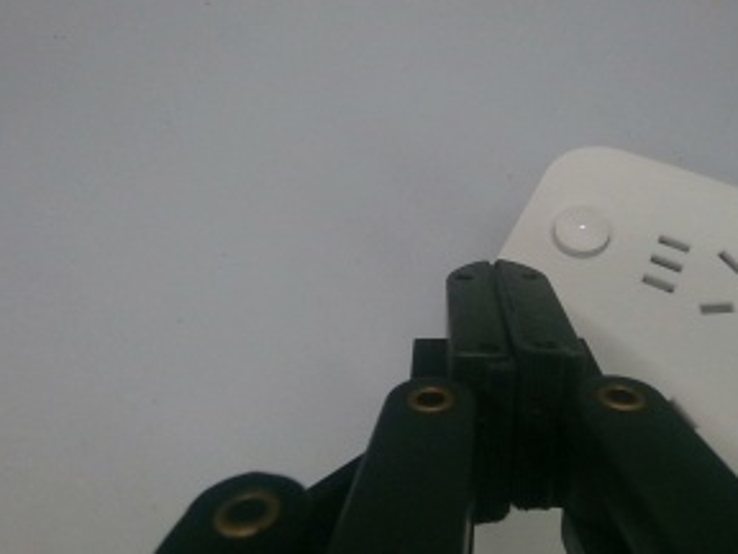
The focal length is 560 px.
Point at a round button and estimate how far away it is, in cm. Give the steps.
Position in the image: (582, 226)
Endpoints: (554, 230), (611, 230)
Size in the image = 611 - 554 = 57 px
Physical size ≈ 1.4 cm
Depth = focal length · physical size / size in the image = 560 · 1.4 / 57 = 13.8 cm
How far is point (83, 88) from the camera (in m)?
0.24
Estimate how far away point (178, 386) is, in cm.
16.7
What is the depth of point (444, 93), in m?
0.22
